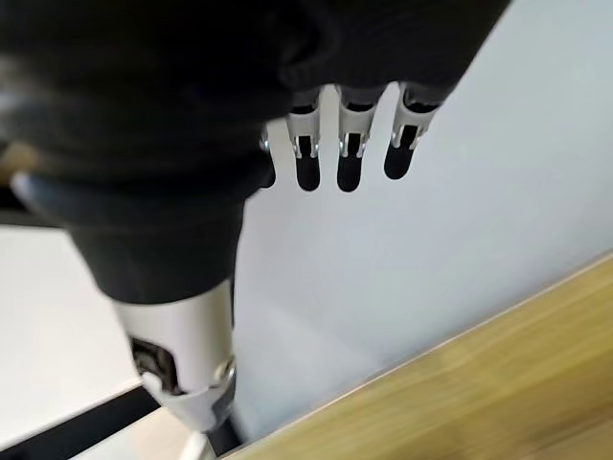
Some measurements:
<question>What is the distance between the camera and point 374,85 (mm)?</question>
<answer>64 millimetres.</answer>
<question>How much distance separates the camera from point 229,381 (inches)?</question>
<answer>3.2 inches.</answer>
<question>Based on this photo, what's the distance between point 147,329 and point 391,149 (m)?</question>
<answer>0.127 metres.</answer>
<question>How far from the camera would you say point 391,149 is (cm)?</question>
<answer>14.1 centimetres.</answer>
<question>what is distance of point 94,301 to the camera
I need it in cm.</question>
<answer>23.4 centimetres.</answer>
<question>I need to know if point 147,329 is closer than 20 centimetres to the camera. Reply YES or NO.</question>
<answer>YES.</answer>
